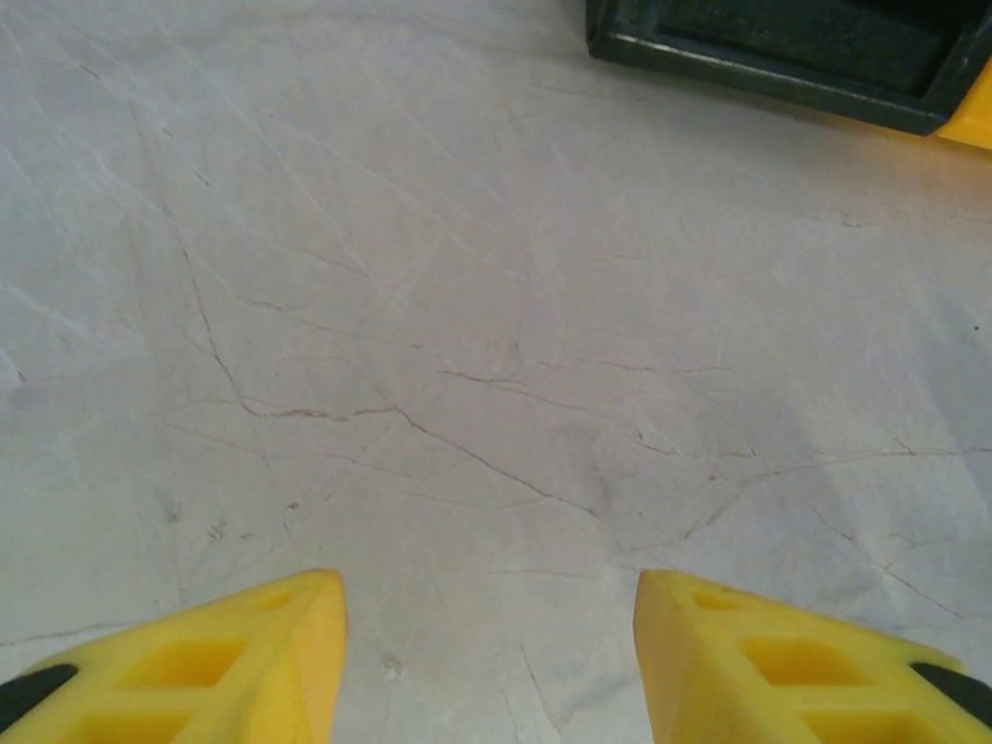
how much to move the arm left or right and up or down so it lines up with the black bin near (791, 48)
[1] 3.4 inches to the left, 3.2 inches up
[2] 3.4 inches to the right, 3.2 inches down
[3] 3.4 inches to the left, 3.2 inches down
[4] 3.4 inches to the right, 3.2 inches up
[4]
